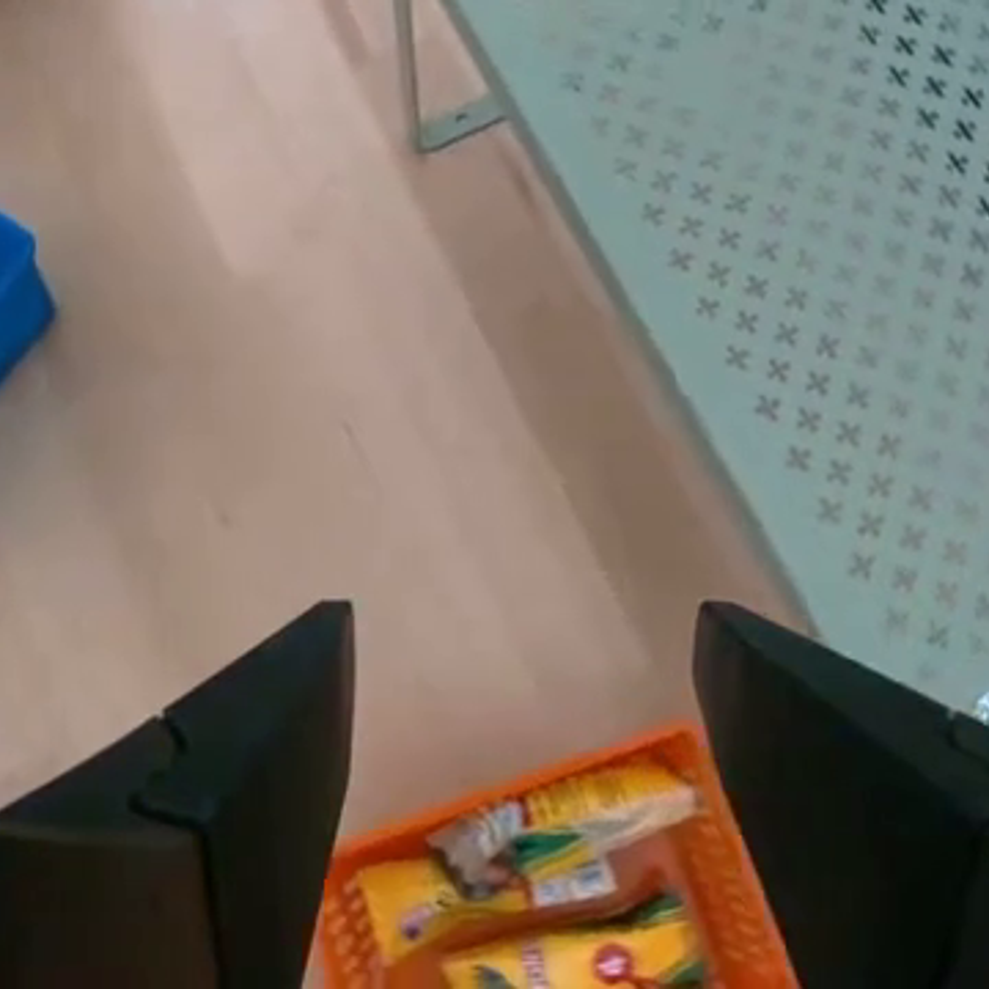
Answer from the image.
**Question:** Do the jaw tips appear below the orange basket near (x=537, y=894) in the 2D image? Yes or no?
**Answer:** No

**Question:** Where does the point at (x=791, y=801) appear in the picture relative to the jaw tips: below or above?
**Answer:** Below

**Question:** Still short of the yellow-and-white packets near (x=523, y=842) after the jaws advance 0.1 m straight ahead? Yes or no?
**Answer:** Yes

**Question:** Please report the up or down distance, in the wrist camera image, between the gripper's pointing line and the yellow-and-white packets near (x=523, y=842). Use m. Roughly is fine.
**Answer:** Down by 0.17 m

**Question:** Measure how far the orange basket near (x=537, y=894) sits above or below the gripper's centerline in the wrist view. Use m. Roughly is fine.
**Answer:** Down by 0.20 m

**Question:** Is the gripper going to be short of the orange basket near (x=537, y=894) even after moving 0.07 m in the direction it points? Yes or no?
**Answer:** Yes

